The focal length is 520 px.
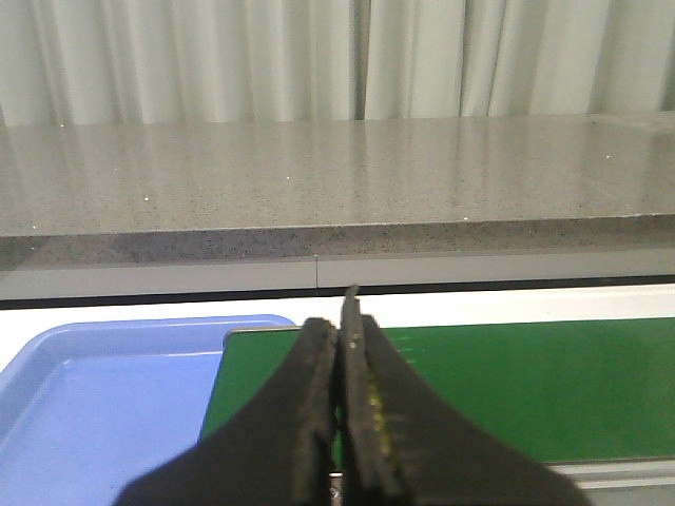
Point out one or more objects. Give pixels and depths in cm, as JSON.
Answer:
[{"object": "blue tray", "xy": [84, 401], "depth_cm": 45.8}]

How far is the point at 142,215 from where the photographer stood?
0.616m

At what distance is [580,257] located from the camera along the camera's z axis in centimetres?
61.4

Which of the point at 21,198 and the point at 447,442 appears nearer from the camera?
the point at 447,442

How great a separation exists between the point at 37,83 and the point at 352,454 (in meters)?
1.167

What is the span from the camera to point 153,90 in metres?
1.043

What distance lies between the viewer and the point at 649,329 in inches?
16.77

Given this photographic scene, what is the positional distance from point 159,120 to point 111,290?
554 millimetres

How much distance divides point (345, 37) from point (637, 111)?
2.219 ft

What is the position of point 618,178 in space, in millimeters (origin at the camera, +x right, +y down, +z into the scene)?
(405, -77, 757)

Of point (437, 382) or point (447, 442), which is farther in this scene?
point (437, 382)

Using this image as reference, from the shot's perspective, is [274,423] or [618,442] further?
[618,442]

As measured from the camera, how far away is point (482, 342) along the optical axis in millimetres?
417

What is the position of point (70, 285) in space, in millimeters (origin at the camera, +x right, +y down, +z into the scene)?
(-305, 61, 597)

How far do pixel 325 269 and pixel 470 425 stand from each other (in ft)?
1.771

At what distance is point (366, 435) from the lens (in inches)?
2.74

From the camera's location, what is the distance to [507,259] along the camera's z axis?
0.612m

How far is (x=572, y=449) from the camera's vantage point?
1.040 feet
